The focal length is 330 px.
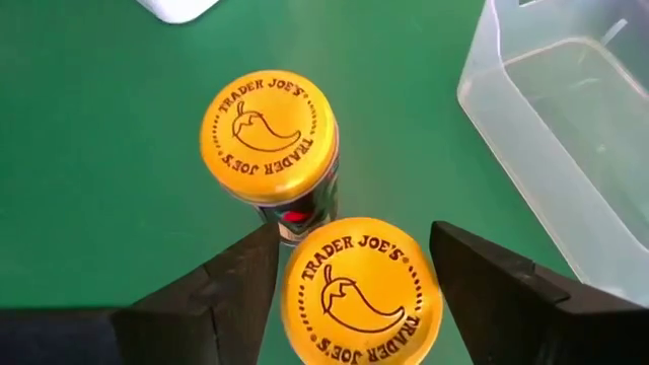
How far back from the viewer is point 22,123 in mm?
254

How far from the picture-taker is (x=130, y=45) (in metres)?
0.276

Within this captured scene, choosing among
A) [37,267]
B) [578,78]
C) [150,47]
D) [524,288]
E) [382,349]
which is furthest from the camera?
[150,47]

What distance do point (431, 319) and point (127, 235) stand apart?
0.204 meters

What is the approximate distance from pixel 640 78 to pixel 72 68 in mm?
440

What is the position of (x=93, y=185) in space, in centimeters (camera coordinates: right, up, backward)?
(-16.4, -0.4, -23.2)

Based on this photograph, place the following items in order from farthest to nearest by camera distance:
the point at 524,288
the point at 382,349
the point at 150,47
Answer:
1. the point at 150,47
2. the point at 382,349
3. the point at 524,288

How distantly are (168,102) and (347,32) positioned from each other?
0.504ft

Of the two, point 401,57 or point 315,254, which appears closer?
point 315,254

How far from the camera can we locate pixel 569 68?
24.5cm

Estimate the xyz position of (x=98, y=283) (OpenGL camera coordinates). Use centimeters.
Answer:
(-14.4, -6.6, -20.8)

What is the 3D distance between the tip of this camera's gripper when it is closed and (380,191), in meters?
0.116

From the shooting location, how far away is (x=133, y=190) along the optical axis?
0.753ft

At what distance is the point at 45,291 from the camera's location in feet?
0.682

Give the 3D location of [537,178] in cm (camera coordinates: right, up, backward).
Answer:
(12.6, 0.1, -19.2)

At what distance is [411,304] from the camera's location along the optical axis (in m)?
0.096

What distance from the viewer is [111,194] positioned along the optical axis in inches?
9.02

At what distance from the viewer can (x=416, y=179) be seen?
8.76 inches

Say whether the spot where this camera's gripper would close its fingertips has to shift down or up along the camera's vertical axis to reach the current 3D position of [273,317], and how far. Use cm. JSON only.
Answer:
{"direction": "down", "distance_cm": 6.4}

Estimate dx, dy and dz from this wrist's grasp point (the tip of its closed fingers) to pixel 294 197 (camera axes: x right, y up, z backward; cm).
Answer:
(-2.1, 1.3, -0.4)

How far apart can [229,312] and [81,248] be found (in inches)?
8.28

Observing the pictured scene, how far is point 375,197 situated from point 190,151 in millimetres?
137

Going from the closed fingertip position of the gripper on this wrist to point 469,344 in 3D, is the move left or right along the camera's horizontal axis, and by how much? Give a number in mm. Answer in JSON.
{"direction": "right", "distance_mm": 27}

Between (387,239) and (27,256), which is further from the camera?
(27,256)

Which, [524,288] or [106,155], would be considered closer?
[524,288]

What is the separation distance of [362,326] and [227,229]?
0.470ft

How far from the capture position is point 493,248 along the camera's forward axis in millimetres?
80
